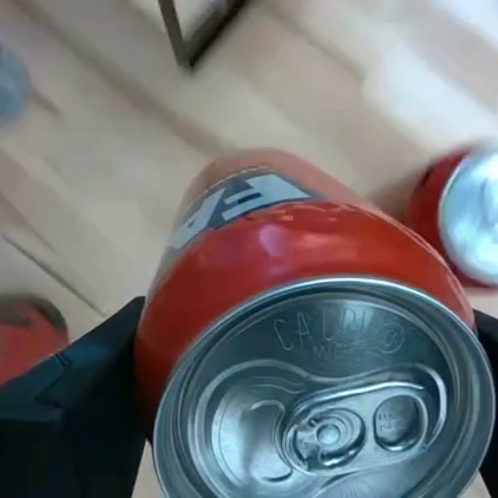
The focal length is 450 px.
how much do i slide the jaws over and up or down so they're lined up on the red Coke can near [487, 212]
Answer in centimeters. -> 7.7 centimetres right and 0.5 centimetres up
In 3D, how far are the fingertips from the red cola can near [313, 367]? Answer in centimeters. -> About 4.5 centimetres
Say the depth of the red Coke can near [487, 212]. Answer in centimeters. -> About 17.9 centimetres
